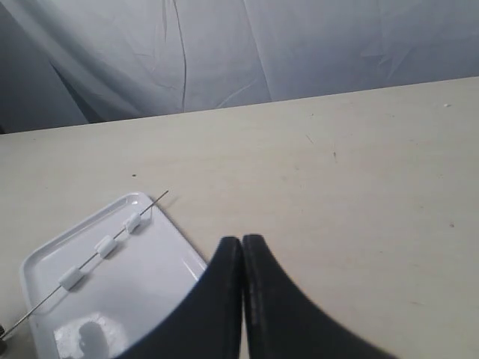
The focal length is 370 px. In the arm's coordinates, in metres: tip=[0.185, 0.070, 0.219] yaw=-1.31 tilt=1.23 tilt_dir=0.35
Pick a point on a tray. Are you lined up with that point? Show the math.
Tray: pixel (129, 291)
Spot straight below the gripper: below the image
Offset right in the image ≈ -0.192 m
Offset up in the image ≈ 0.163 m
Image right, in the arm's axes = (cos(yaw), sin(yaw)) = (cos(-1.31), sin(-1.31)) = (0.258, -0.966)
Image up, in the arm's axes = (-sin(yaw), cos(yaw)) = (0.966, 0.258)
Move = offset right · image right + offset up · image up = -0.192 · (0.258, -0.966) + 0.163 · (0.966, 0.258) = (0.108, 0.228) m
Target = tip + move = (0.185, 0.070) + (0.108, 0.228) = (0.293, 0.298) m
Distance to move = √(0.108² + 0.228²) = 0.252 m
Lined up (within 0.02 m)? 0.252 ≥ 0.02, so no
